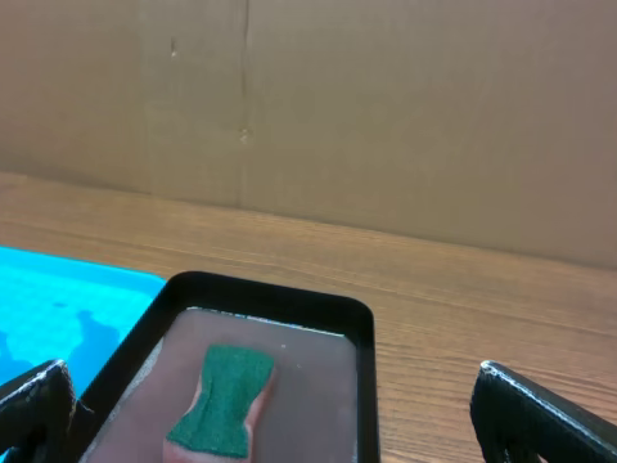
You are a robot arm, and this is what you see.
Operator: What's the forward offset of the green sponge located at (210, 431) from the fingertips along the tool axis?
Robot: 12.0 cm.
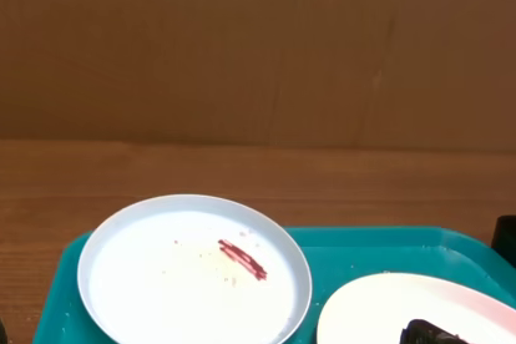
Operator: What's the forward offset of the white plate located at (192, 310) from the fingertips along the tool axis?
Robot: 17.2 cm.
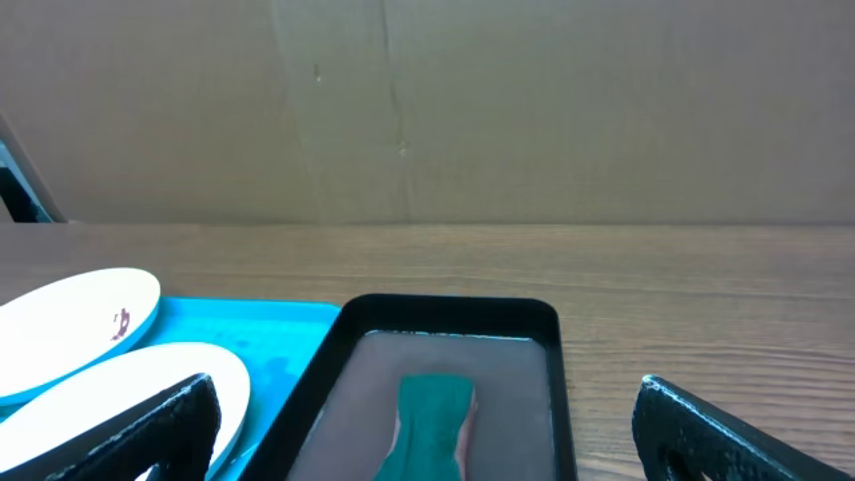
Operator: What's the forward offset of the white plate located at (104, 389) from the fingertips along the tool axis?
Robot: 20.2 cm.
